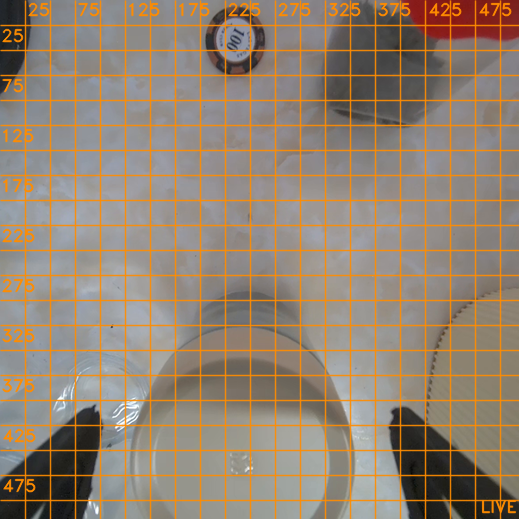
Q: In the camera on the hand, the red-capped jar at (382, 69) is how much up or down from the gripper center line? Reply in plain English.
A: In the wrist camera image, the vertical offset of the red-capped jar at (382, 69) from the gripper's pointing line is 98 mm up.
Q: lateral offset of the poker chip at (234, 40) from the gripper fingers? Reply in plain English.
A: For the fingers to line up with the poker chip at (234, 40), the hand should shift 8 mm left.
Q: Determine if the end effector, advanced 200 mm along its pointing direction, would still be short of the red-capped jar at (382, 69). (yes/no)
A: No.
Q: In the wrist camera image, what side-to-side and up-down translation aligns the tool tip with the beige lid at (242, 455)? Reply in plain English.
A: The horizontal and vertical correction to target the beige lid at (242, 455) is 2 mm left and 16 mm down.
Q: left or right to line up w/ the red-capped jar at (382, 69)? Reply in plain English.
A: Horizontally, the red-capped jar at (382, 69) is offset from the gripper to the right.
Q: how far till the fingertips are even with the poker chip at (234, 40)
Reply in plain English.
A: Ignoring sideways offset, the poker chip at (234, 40) is ahead of the fingertips along the approach axis by 177 mm.
